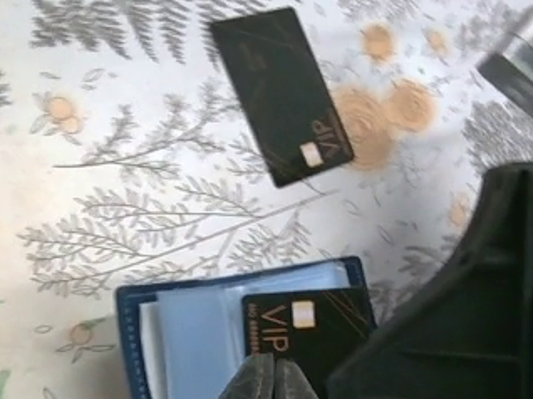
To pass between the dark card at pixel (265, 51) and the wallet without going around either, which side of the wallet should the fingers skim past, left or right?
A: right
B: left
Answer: A
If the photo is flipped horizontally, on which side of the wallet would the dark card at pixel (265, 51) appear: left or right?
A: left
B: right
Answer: A
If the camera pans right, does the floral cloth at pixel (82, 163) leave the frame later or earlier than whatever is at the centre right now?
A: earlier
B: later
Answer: A
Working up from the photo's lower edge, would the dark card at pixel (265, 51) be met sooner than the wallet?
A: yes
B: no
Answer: B
